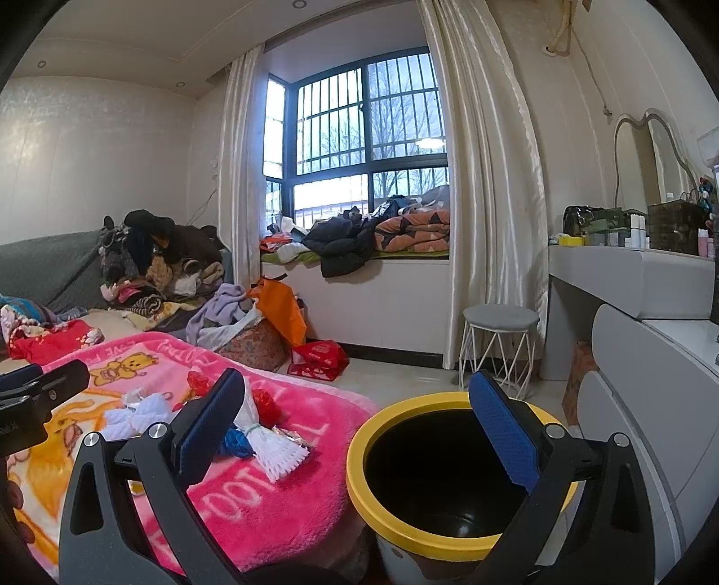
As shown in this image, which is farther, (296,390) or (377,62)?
(377,62)

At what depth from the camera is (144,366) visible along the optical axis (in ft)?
1.689

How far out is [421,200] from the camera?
5.159 feet

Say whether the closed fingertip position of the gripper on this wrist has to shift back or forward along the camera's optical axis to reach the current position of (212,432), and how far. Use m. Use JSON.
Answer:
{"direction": "back", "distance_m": 0.052}

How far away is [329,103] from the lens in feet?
7.707

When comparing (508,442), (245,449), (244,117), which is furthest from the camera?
(244,117)

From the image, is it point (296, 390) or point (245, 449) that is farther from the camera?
point (296, 390)

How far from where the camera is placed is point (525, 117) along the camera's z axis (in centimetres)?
100.2

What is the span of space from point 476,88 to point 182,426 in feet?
5.394

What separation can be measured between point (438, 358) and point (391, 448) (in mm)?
1316

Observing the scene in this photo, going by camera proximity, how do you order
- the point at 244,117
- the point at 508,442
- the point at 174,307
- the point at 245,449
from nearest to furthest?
1. the point at 508,442
2. the point at 245,449
3. the point at 174,307
4. the point at 244,117

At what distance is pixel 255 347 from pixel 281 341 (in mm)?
218

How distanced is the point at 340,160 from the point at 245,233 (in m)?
1.189

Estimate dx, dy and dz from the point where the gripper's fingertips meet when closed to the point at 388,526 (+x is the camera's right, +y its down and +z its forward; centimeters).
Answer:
(2.4, 15.3, 3.7)

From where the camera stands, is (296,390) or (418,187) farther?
(418,187)

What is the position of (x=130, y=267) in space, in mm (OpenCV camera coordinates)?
(-1439, -176, 1303)

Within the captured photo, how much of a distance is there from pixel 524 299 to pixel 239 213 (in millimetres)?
1889

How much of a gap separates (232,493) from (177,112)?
10.803 ft

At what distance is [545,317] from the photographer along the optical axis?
1163mm

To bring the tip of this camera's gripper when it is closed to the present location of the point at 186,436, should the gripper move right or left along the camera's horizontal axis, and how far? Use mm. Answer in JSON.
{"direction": "left", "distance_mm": 53}

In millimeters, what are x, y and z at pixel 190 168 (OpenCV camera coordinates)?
(-1756, -1335, 2284)

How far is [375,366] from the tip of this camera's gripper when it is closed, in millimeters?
1598

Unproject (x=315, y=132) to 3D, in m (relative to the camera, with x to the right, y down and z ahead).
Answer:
(-0.442, -1.688, 2.479)

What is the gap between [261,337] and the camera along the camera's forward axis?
1531 mm

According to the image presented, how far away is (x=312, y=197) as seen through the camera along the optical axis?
8.543 feet

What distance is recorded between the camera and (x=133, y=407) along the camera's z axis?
26.0 centimetres

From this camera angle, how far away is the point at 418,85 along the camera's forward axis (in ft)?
6.404
